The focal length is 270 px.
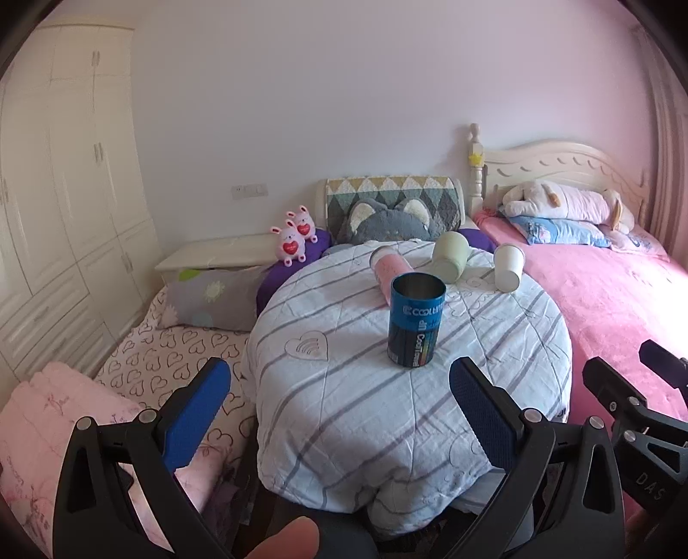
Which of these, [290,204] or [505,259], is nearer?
[505,259]

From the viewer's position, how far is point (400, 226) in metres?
1.108

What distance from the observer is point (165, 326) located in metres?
1.157

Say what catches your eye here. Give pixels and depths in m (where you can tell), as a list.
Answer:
- blue metal cup (415, 320): 0.286 m
- cat cushion (386, 221): 1.120 m
- striped cloth (344, 387): 0.311 m
- white wardrobe (56, 214)

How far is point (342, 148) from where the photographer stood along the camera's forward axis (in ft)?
4.315

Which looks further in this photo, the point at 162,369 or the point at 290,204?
the point at 290,204

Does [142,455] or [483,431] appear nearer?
[142,455]

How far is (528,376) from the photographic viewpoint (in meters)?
0.267

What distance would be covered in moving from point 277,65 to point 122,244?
5.129 feet

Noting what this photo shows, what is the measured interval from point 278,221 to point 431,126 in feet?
3.482

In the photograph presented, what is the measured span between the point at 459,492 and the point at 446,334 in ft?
0.786

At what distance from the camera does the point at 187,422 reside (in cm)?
7.0

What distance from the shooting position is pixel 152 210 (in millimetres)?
1664

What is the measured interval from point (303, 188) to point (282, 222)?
0.260m

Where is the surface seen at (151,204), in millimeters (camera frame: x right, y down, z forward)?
(-1463, -620, 1640)

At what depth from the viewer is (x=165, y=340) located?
3.513ft

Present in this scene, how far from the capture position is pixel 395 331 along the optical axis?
0.312 meters

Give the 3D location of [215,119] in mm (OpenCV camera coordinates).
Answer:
(-762, -1017, 1296)
